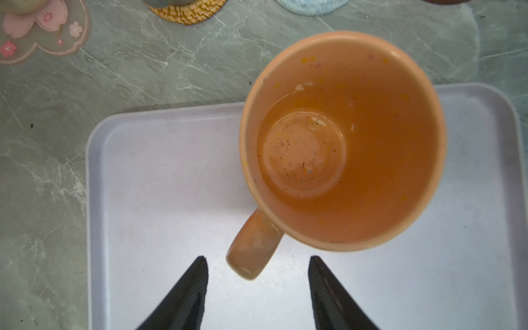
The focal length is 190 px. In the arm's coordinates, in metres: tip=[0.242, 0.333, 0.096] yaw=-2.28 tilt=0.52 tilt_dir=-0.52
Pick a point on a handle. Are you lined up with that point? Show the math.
Handle: pixel (253, 251)
Where the gripper would land: (255, 265)
Offset right in the image ≈ -0.001 m
Offset up in the image ≈ 0.009 m
Image right, in the arm's axes = (cos(yaw), sin(yaw)) = (cos(-2.28), sin(-2.28)) = (-0.651, -0.759)
Image up, in the arm's axes = (-sin(yaw), cos(yaw)) = (0.759, -0.651)
Move = offset right × image right + offset up × image up = -0.001 × (-0.651, -0.759) + 0.009 × (0.759, -0.651) = (0.007, -0.005) m
Target = tip + move = (0.242, 0.333) + (0.007, -0.005) = (0.249, 0.328) m
Length of the move = √(0.007² + (-0.005)²) = 0.009 m
Lined up (within 0.02 m)? 0.009 < 0.02, so yes
